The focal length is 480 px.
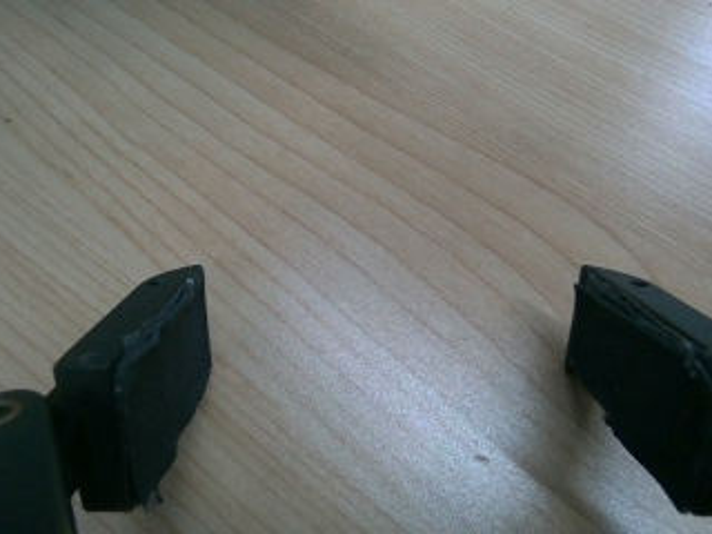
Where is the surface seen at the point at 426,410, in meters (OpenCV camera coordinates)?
(0.014, 0.029, 0.099)

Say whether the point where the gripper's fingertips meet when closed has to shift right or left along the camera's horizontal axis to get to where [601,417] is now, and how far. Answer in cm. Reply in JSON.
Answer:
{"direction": "right", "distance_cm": 4.3}

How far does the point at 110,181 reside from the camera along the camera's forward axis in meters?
0.13

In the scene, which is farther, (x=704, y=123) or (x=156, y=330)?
(x=704, y=123)

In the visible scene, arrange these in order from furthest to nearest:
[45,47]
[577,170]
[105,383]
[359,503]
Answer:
[45,47], [577,170], [359,503], [105,383]

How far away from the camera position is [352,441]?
96 millimetres

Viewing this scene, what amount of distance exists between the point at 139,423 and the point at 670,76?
16.9 centimetres

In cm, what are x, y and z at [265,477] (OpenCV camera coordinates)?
(-1.7, 4.0, 9.2)

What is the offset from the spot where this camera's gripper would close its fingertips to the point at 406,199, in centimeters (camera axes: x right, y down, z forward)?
(0.6, -2.6, 1.2)

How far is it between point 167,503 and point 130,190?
0.254 ft

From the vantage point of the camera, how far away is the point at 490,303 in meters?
0.11

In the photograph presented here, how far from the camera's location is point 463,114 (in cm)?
13.9

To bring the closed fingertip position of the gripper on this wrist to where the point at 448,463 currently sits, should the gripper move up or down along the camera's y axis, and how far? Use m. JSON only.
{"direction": "down", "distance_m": 0.030}

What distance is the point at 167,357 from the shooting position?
6.8 centimetres

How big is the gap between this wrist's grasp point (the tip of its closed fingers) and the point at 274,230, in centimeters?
3.3

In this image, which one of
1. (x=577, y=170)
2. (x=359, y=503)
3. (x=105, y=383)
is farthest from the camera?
(x=577, y=170)

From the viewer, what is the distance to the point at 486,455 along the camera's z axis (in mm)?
95

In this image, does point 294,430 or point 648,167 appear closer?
point 294,430

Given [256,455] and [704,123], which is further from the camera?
[704,123]

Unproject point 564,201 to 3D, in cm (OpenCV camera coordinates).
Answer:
(5.3, -1.7, 12.5)

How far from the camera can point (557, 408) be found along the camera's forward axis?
0.326ft

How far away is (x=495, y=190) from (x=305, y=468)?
8.2 centimetres

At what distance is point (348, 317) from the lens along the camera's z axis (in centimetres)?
10.8

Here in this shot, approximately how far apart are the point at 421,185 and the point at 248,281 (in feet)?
0.17

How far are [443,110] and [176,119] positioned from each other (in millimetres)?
77

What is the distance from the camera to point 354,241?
0.387 feet

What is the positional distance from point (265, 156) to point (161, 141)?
0.03m
